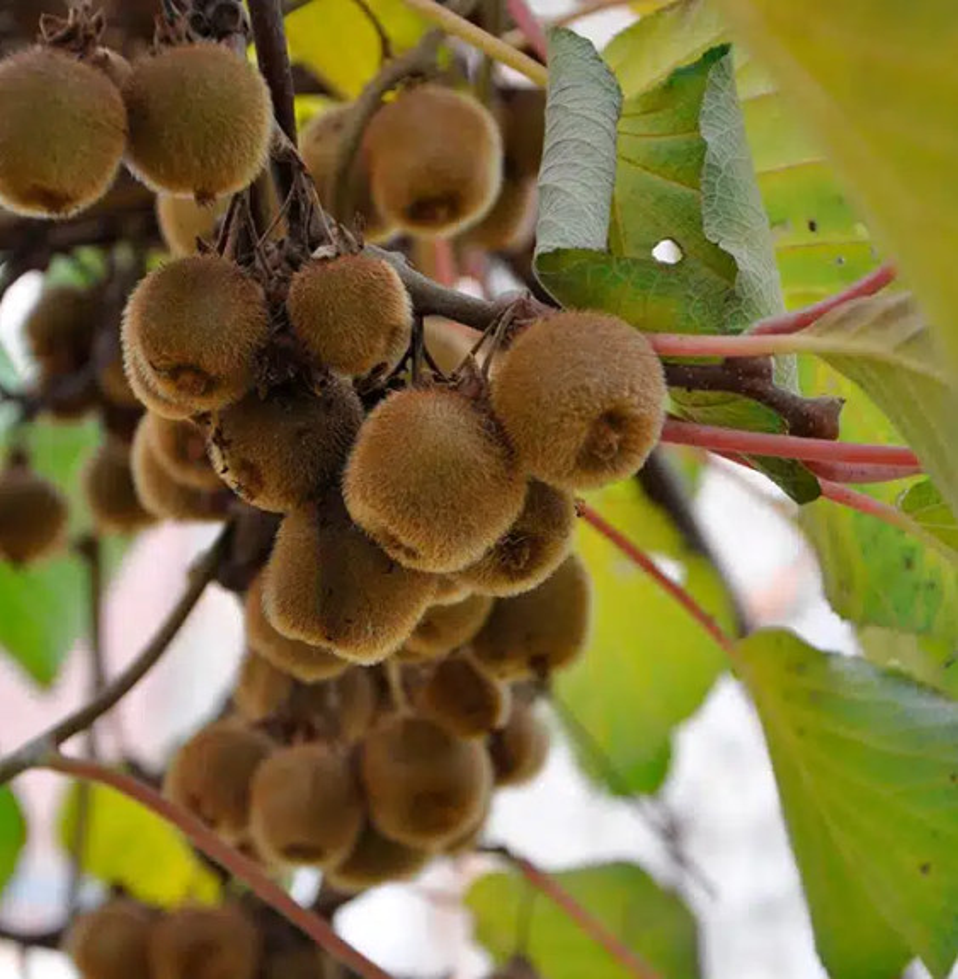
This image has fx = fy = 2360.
Prompt: Does the kiwi fruit near [433, 479] fit in 3 centimetres of space side to side?
[A] No [B] Yes
Response: [A]

Prompt: Where along the depth axis is the green leaf near [577, 147], counting from the camera?
[A] 33 centimetres [B] 65 centimetres
Response: [B]

Prompt: what depth is the kiwi fruit near [433, 479] at
[A] 34 centimetres [B] 168 centimetres [C] 99 centimetres [D] 58 centimetres
Response: [D]

